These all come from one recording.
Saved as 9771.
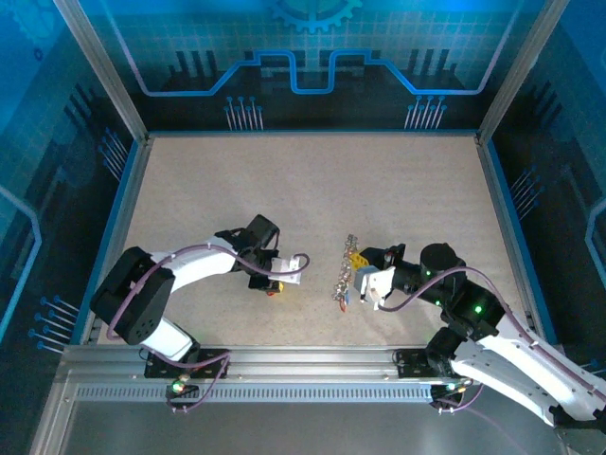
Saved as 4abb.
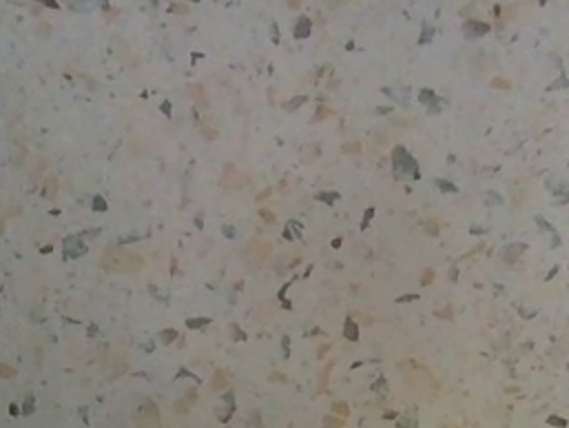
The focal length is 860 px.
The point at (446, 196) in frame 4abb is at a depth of 106 mm.
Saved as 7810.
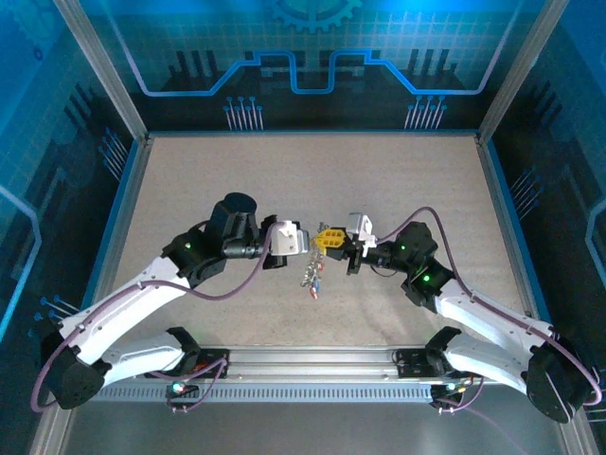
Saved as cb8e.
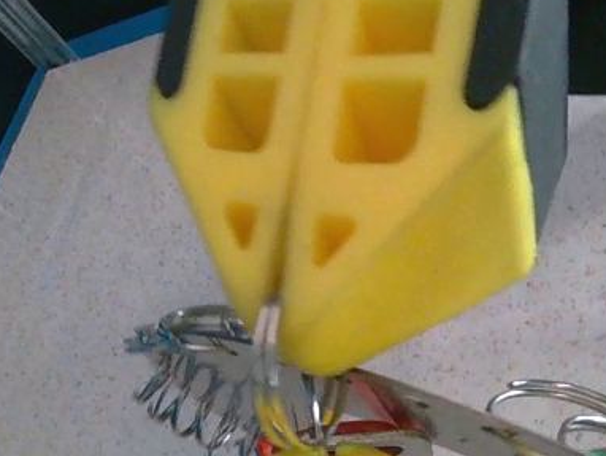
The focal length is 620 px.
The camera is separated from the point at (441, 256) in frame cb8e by 73 mm.
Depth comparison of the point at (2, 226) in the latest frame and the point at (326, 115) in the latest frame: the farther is the point at (2, 226) in the latest frame.
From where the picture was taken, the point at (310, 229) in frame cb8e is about 72 mm away.
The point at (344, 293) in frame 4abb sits 105 mm from the camera.
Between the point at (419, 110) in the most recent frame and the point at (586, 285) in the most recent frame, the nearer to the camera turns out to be the point at (419, 110) in the most recent frame.
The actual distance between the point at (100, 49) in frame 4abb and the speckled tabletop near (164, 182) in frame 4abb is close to 18 mm.
